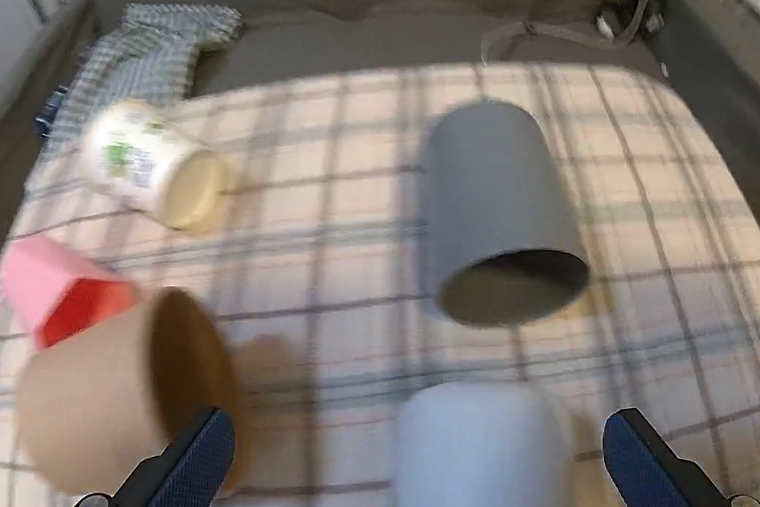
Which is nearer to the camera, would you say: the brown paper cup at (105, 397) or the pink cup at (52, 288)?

the brown paper cup

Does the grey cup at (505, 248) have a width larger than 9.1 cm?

no

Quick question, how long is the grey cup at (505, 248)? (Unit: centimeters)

11.4 cm

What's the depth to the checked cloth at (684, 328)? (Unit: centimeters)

22.1 cm

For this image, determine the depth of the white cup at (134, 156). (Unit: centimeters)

22.0 cm

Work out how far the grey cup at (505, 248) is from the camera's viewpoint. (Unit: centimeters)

17.0 cm

